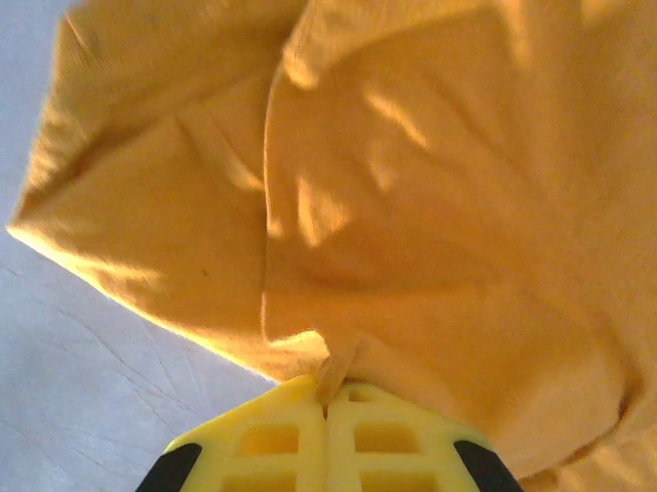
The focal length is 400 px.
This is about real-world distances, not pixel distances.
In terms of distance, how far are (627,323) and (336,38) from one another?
149mm

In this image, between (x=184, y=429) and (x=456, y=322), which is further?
(x=184, y=429)

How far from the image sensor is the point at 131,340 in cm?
15.6

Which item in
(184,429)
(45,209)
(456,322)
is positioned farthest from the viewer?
(184,429)

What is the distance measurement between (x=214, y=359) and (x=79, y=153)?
3.49 inches

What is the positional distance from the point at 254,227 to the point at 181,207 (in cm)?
2.5

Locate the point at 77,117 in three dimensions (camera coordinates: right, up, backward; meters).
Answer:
(-0.075, 0.040, -0.123)

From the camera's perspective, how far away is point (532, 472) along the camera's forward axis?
0.17m

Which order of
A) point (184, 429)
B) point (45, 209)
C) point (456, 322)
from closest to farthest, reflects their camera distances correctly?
point (45, 209) → point (456, 322) → point (184, 429)

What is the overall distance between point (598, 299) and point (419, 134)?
0.310 feet

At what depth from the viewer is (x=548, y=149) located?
13.9cm

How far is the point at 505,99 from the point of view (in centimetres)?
13.6

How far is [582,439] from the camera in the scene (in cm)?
16.5

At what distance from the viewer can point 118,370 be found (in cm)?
15.9

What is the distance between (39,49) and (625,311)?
0.739ft

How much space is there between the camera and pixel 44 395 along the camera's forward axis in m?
0.16

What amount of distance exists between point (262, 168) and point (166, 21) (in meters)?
0.05

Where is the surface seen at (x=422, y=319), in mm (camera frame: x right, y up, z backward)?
(34, -24, -136)

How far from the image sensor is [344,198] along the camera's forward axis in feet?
0.44

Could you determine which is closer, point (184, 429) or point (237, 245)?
point (237, 245)

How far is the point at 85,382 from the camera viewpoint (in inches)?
6.26

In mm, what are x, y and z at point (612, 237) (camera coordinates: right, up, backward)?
(106, 4, -146)

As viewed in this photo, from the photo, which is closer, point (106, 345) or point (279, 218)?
point (279, 218)
